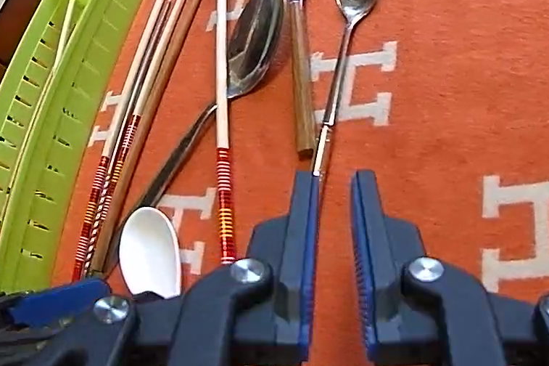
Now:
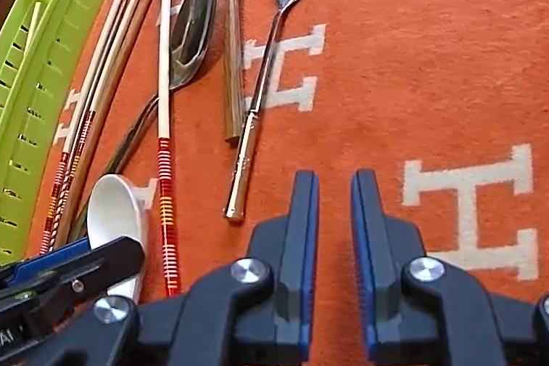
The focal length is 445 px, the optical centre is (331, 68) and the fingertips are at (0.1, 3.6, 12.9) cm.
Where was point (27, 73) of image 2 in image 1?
[65, 73]
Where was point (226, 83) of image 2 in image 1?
[295, 95]
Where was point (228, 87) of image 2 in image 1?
[297, 99]
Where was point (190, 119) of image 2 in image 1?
[253, 129]
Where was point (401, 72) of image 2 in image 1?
[478, 92]
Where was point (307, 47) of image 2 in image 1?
[379, 63]
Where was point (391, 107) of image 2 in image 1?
[470, 124]
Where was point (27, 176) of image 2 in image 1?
[59, 179]
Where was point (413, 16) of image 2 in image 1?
[487, 38]
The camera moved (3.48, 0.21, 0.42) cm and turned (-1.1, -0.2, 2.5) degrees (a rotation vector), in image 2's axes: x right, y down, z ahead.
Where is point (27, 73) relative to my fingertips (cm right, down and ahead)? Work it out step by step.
In image 1: (65, 73)
Lens distortion: too large to triangulate
Depth: about 26.8 cm
Right of the camera: about -22.0 cm
Down from the camera: about 0.3 cm
Offset = (right, down, depth) - fingertips = (-22.0, 0.3, 26.8) - (0.1, 3.6, 12.9) = (-22.1, -3.3, 13.9) cm
If I closed now, would that point be between the fingertips? no
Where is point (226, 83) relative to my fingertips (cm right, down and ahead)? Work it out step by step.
In image 1: (295, 95)
Lens distortion: small
With the camera's turn undone = (295, 95) rotated by (1.1, 0.2, -2.5) degrees = (298, 88)
Parallax in x = 298 - 226 = 72 px
Pixels from centre = 298 - 331 = -33 px
Depth = (focal length * move right - pixels from centre * move ahead) / parallax = (445 * 3.48 - (-33) * 0.42) / 72 = (1548.6 - (-13.86)) / 72 = 1562.46 / 72 = 21.7 cm
Right of the camera = (x - centre x) * depth / focal length = (226 - 331) * 21.7 / 445 = -5.1 cm
Down from the camera = (y - centre y) * depth / focal length = (83 - 68) * 21.7 / 445 = 0.7 cm
Offset = (right, down, depth) - fingertips = (-5.1, 0.7, 21.7) - (0.1, 3.6, 12.9) = (-5.2, -2.9, 8.8) cm
If I closed now, would that point be between the fingertips? no
